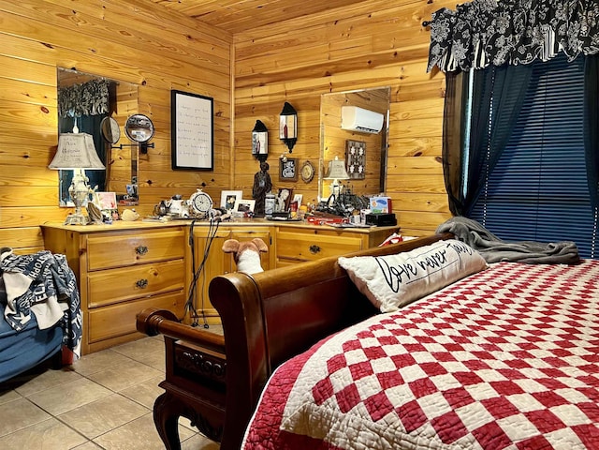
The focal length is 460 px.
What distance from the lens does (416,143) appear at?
338 centimetres

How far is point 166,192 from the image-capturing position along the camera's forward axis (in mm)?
3922

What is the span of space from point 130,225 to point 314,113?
175 cm

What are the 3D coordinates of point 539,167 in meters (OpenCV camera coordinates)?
(1.51, -0.36, 2.92)

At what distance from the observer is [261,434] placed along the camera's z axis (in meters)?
1.06

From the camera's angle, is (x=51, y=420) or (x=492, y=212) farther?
(x=492, y=212)

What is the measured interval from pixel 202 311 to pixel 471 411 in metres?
2.91

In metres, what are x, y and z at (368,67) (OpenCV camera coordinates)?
(0.53, -1.22, 3.59)

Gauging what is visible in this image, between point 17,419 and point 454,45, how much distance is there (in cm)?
326

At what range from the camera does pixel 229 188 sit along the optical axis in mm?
4434

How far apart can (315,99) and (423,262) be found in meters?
2.53

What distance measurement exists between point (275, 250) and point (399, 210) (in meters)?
0.98

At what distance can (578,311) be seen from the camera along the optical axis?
4.79 ft

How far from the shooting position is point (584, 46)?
8.67 feet

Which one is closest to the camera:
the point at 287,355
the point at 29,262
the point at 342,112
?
the point at 287,355

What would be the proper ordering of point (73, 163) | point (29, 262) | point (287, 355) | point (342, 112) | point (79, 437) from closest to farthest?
point (287, 355)
point (79, 437)
point (29, 262)
point (73, 163)
point (342, 112)

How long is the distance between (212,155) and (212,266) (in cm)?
123

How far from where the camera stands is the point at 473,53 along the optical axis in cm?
303

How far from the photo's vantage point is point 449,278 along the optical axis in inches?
70.9

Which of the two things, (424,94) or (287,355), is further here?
(424,94)

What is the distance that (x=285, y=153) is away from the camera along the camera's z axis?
411 cm

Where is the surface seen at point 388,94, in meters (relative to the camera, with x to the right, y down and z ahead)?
(0.67, -0.98, 3.49)
